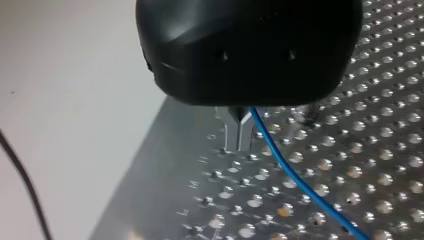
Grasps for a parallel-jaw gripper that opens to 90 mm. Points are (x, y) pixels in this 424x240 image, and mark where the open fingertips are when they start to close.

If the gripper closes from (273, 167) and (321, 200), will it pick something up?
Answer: No

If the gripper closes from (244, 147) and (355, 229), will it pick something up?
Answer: Yes

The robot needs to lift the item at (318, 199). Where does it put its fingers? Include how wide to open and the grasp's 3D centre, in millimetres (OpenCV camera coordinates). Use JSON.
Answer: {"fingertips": [[234, 155], [343, 180]], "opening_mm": 73, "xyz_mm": [48, 26, 204]}

